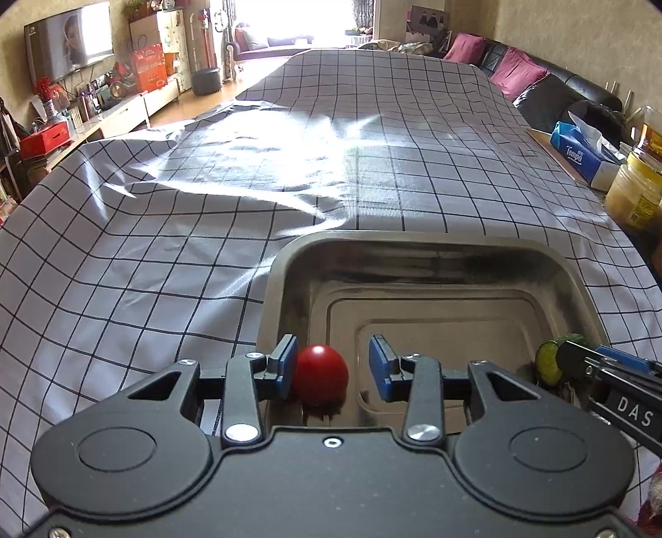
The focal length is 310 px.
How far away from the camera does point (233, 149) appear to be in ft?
1.302

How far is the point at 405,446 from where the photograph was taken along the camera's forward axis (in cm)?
5.6

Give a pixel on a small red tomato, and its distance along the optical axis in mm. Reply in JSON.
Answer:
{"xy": [321, 379], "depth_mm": 161}

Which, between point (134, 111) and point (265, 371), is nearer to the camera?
point (265, 371)

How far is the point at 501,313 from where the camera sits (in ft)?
0.719

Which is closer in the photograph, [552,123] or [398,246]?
[398,246]

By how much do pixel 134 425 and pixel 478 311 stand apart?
9.06 inches

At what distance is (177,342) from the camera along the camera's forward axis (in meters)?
0.199

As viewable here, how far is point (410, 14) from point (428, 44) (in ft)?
1.861

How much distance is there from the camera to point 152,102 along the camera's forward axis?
2.494 metres

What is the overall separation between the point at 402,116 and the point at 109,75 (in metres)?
3.615

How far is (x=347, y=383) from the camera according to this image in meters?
0.186

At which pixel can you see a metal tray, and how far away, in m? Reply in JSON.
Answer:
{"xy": [413, 248], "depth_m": 0.225}

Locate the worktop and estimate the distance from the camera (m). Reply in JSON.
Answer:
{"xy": [207, 248], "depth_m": 0.264}

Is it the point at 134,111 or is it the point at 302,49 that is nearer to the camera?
the point at 134,111

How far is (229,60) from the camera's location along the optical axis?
327.2 centimetres

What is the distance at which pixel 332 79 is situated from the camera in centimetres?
58.2

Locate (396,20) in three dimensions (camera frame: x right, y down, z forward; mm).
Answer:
(748, -3011, 2773)

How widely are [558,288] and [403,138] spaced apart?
0.984 feet

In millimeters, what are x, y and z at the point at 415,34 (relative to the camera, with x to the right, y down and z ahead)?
(998, -2934, 2925)
